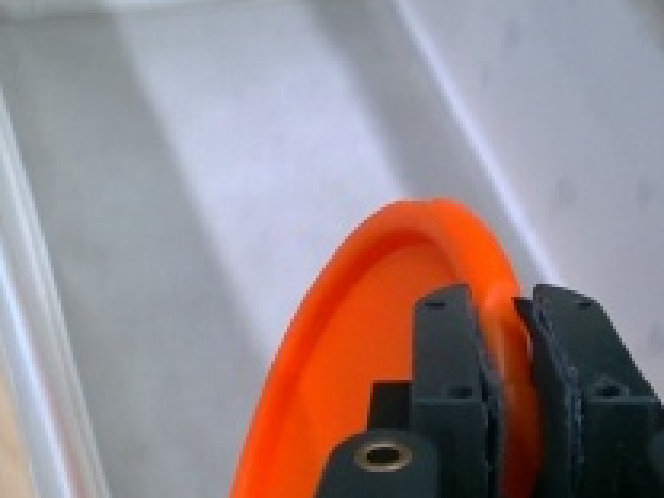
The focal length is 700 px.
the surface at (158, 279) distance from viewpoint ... 38.2 centimetres
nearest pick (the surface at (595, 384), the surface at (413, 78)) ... the surface at (595, 384)
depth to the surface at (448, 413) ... 7.6 centimetres
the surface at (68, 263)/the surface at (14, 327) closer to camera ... the surface at (14, 327)
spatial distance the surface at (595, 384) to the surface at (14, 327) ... 12.9 centimetres
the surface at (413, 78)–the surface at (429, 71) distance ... 1.4 centimetres
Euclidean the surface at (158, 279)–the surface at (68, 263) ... 4.4 centimetres
